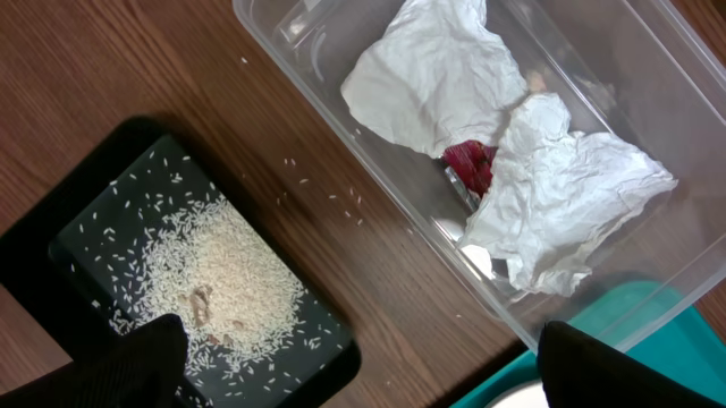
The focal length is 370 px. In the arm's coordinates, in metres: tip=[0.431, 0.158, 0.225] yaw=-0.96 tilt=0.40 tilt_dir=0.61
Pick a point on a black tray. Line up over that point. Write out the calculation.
Black tray: at (57, 279)
Spot straight below the gripper: (362, 227)
Gap right in the picture ~ -0.275 m
Gap up in the picture ~ -0.051 m
Picture right, in the arm's axes = (cos(yaw), sin(yaw)) = (cos(-0.96), sin(-0.96)) = (0.574, -0.819)
Picture up, in the arm's axes = (-sin(yaw), cos(yaw)) = (0.819, 0.574)
Move = gap right * picture right + gap up * picture up = -0.275 * (0.574, -0.819) + (-0.051) * (0.819, 0.574) = (-0.200, 0.196) m
Target = tip + move = (0.431, 0.158) + (-0.200, 0.196) = (0.231, 0.354) m
Length of the move = sqrt((-0.200)**2 + 0.196**2) = 0.280 m
Lined up before moving (within 0.02 m)? 0.280 >= 0.02, so no
